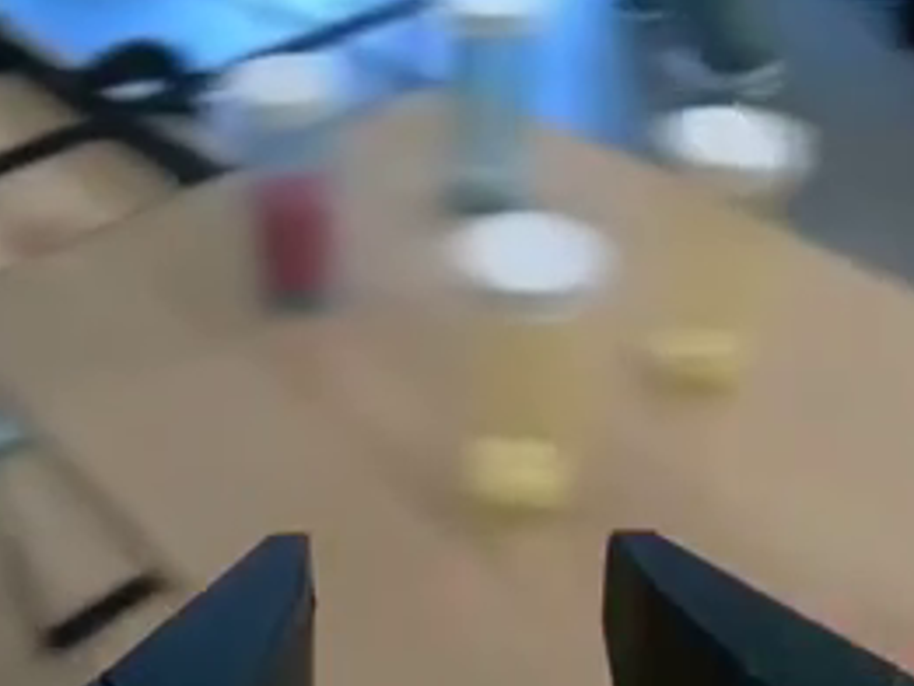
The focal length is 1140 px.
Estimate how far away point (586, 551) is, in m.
0.23
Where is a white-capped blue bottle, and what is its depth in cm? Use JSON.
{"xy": [492, 1], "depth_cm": 29.3}
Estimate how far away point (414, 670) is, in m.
0.21
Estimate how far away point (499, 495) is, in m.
0.24
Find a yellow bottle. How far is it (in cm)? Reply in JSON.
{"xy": [733, 148], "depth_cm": 23.4}
